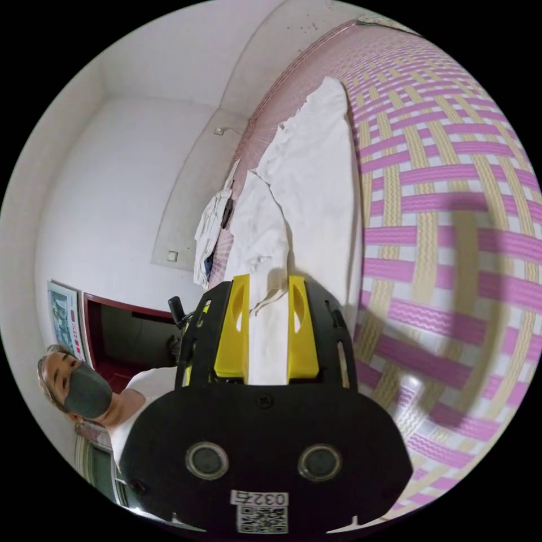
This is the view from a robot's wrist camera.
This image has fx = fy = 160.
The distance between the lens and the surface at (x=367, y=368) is 0.114 m.
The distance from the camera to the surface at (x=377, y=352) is 0.111 m.
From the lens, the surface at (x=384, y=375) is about 0.098 m away.
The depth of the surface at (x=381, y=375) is 0.100 m.
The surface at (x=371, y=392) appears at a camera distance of 0.102 m.
